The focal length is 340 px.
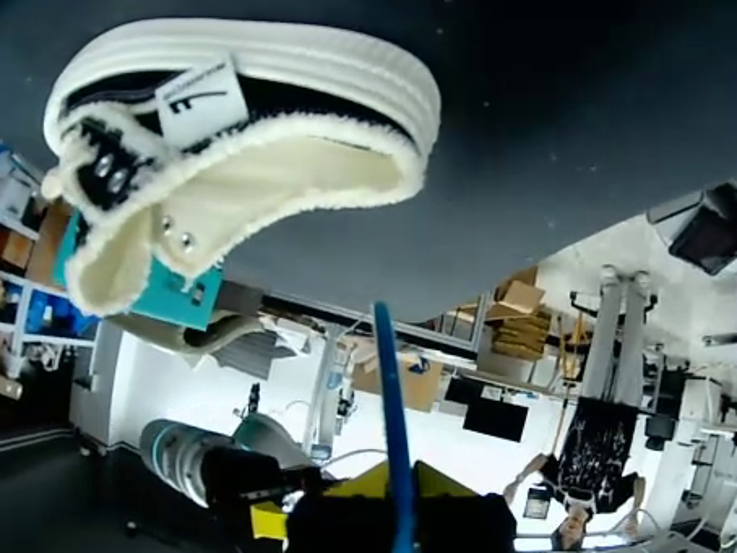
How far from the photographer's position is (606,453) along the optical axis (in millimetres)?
1304

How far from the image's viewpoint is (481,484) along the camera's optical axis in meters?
2.892

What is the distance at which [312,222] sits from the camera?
346 millimetres

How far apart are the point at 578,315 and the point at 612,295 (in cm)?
83.5

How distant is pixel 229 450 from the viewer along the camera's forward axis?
12.30 inches

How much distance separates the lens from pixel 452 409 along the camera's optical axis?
10.036 ft

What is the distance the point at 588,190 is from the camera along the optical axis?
6.41 inches

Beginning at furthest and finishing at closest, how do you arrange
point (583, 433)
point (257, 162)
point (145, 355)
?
point (145, 355)
point (583, 433)
point (257, 162)

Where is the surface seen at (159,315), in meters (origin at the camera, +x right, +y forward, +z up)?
(-0.366, 0.514, -0.053)

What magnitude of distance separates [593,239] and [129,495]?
5089 mm

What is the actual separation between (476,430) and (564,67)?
3216mm

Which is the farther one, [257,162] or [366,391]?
[366,391]

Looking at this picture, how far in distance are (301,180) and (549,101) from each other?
125 millimetres

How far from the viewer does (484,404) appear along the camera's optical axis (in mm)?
2841

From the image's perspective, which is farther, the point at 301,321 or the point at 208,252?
the point at 301,321

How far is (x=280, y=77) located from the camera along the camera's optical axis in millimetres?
114

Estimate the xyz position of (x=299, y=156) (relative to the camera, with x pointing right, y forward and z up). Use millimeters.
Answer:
(-36, 169, 64)
